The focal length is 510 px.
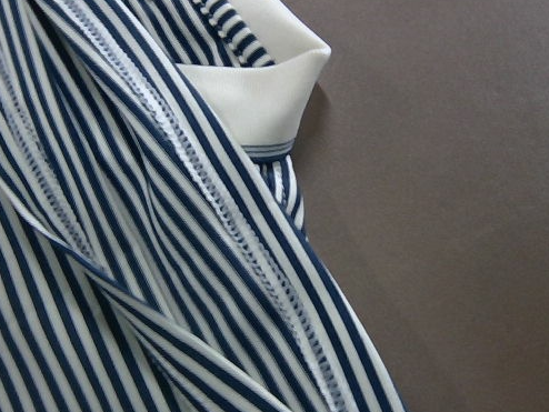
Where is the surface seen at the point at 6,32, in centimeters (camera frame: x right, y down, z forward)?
(-10.4, -6.7, 19.8)

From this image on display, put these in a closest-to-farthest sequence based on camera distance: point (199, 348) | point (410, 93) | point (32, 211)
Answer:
point (199, 348) < point (32, 211) < point (410, 93)

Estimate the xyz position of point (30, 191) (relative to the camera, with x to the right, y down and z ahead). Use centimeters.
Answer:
(-8.6, -0.5, 18.3)

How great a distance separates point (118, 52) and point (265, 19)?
0.06 meters

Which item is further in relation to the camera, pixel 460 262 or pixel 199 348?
pixel 460 262

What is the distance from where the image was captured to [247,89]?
0.18 metres

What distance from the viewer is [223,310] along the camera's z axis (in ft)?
0.55

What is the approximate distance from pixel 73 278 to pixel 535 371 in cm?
15.8

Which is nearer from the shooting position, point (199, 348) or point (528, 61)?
point (199, 348)

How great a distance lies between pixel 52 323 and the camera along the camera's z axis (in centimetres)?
17.0

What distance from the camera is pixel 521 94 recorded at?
20.4cm

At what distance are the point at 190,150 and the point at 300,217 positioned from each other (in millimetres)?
46

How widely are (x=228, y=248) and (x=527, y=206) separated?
0.11 m

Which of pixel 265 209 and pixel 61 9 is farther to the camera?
pixel 61 9

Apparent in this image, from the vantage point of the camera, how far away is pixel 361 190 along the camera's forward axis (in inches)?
7.55

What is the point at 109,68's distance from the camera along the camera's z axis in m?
0.18

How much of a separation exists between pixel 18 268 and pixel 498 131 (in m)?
0.18

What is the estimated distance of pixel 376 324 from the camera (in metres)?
0.18

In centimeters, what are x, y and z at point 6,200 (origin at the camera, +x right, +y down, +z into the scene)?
(-9.5, -0.2, 18.3)

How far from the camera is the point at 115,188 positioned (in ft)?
0.60

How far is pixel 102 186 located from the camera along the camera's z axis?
18.3 cm

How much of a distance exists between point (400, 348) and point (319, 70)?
10.1 centimetres

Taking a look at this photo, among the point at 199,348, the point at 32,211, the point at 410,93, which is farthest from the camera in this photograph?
the point at 410,93
